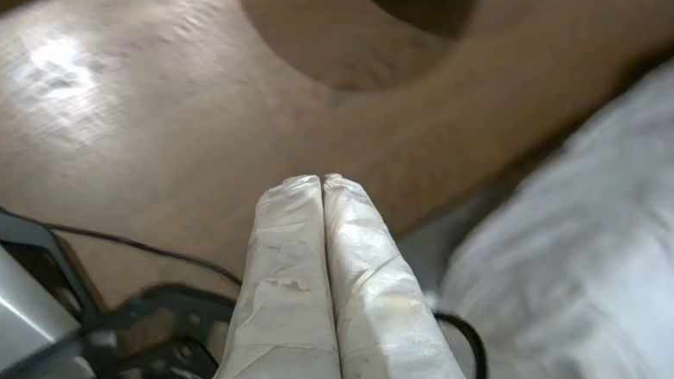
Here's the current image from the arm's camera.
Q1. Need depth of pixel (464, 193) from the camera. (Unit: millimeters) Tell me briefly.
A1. The z-distance from the camera to pixel (464, 193) is 1106 millimeters.

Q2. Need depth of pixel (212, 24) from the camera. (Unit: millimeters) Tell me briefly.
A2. The z-distance from the camera to pixel (212, 24) is 900 millimeters.

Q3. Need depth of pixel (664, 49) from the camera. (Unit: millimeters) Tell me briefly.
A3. The z-distance from the camera to pixel (664, 49) is 1282 millimeters.

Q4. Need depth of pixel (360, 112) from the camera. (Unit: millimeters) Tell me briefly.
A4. The z-distance from the camera to pixel (360, 112) is 1024 millimeters.

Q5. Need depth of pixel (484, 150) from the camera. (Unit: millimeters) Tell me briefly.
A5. The z-distance from the camera to pixel (484, 150) is 1125 millimeters.

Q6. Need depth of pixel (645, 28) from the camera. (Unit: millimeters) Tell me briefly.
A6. The z-distance from the camera to pixel (645, 28) is 1267 millimeters.

